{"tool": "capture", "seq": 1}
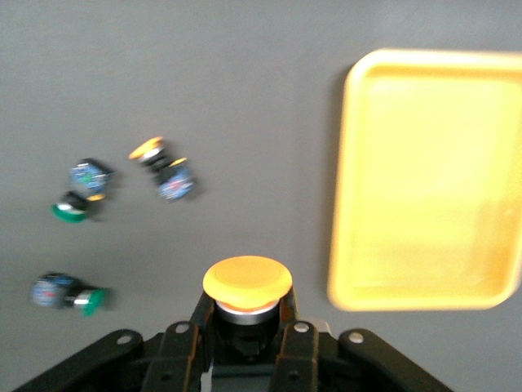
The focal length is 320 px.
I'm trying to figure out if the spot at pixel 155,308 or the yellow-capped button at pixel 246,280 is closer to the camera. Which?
It's the yellow-capped button at pixel 246,280.
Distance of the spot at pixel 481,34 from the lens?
It's 380 millimeters away.
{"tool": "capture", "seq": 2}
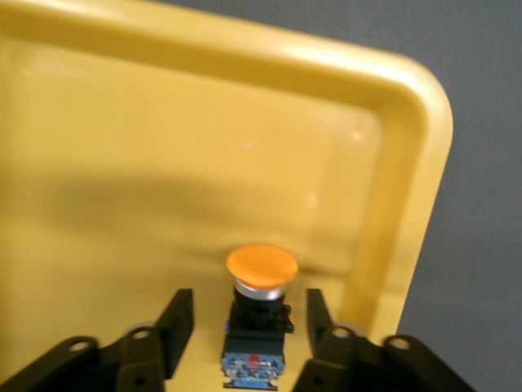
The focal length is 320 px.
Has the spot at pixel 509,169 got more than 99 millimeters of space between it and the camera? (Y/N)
Y
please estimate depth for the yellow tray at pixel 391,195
That's 175 millimeters.
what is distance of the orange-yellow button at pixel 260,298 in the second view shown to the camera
I'd say 166 millimeters.
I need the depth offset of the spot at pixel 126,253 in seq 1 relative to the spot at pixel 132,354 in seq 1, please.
It's 330 millimeters farther away.
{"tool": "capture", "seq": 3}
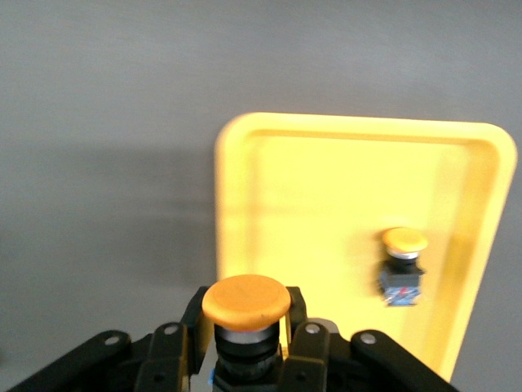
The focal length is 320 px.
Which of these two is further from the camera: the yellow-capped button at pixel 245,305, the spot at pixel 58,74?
The spot at pixel 58,74, it's more distant.
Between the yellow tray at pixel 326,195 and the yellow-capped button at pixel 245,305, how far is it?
Just about 211 millimeters.
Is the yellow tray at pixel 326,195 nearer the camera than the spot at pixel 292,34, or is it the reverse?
The spot at pixel 292,34.
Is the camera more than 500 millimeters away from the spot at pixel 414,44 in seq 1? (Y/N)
N
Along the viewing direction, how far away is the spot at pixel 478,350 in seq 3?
Estimated at 384 millimeters.
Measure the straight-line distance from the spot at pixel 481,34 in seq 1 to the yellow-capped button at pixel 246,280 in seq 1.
Estimated: 434 millimeters.
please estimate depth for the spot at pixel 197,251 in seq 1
Its depth is about 439 millimeters.
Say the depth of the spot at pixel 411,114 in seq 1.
It's 400 millimeters away.
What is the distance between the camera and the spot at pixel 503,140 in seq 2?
Depth: 189 millimeters.
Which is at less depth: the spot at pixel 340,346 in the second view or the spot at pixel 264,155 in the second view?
The spot at pixel 340,346 in the second view is closer to the camera.
